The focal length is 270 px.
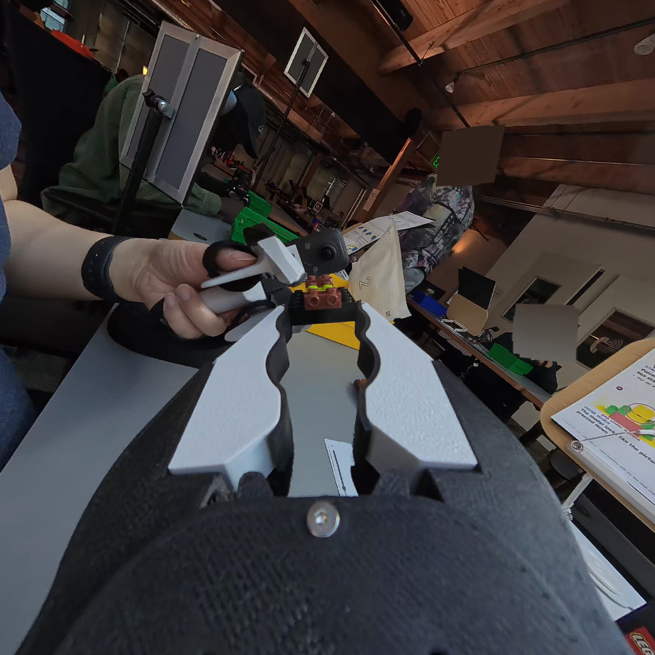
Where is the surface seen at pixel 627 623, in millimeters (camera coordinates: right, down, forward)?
(298, 294, 273)

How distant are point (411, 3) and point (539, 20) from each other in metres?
1.503

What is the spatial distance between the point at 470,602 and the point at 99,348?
1.114ft

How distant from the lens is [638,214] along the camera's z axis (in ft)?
11.932

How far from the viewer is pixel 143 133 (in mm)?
570

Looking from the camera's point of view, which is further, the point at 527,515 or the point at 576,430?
the point at 576,430

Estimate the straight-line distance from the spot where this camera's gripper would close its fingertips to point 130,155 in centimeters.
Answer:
77.1

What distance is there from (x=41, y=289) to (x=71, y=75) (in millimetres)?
1161

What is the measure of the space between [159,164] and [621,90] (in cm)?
422.1

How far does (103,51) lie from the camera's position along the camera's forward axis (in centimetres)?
481.3

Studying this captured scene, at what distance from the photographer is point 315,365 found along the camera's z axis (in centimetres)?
48.5

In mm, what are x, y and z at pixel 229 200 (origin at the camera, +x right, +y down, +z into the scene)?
(-353, -456, 989)

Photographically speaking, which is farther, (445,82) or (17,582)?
(445,82)

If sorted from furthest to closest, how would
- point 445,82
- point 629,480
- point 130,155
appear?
point 445,82 > point 130,155 > point 629,480

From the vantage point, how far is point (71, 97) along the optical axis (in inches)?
36.02

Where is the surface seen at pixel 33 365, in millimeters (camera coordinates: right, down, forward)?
(-956, 124, 895)

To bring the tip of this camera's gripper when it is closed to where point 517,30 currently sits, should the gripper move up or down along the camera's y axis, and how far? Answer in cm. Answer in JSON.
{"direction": "up", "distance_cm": 299.8}

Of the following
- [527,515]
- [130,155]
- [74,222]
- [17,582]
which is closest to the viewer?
[527,515]

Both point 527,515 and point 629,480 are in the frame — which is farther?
point 629,480

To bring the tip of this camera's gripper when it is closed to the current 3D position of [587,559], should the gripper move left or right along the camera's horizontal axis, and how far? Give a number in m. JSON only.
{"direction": "right", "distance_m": 0.386}

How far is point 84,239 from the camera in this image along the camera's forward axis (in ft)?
0.881

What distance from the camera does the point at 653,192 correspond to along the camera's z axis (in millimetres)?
3306

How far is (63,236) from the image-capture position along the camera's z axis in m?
0.269

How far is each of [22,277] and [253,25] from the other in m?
5.312

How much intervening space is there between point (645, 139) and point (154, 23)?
751.4 centimetres

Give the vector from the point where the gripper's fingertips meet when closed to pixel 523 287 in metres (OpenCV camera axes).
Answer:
(3.288, -0.666, 4.463)

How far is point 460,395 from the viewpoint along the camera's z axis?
81 mm
